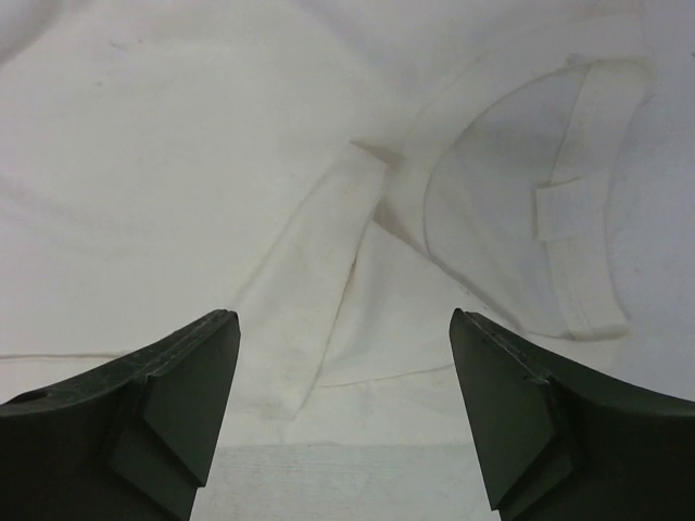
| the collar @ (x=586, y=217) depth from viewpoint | 22.7 cm |
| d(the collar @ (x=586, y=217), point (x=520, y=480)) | 18.0 cm |
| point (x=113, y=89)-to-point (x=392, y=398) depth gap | 5.5 cm |
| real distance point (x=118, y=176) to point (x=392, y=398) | 22.2 cm |
